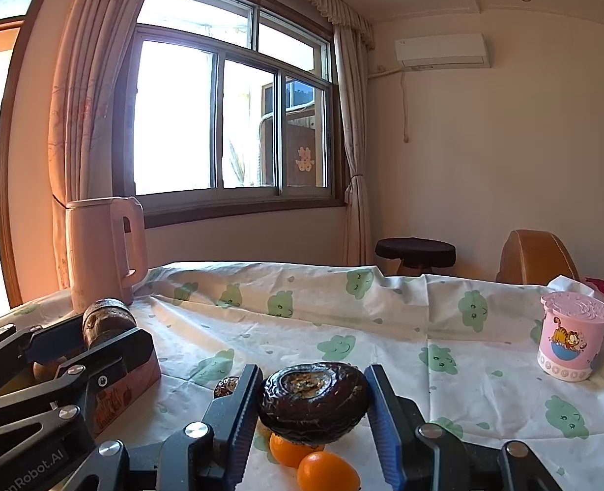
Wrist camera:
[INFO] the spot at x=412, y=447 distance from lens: 0.06 metres.
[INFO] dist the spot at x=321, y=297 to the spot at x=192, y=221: 1.16 metres.
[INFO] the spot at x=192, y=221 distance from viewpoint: 1.43 metres.
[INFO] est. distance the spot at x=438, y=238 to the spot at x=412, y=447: 2.52 metres.
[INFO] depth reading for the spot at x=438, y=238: 2.32 metres.
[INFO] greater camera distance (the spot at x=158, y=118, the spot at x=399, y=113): The spot at x=399, y=113.
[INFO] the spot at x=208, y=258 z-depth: 1.51 metres.
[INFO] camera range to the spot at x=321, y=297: 0.44 metres.
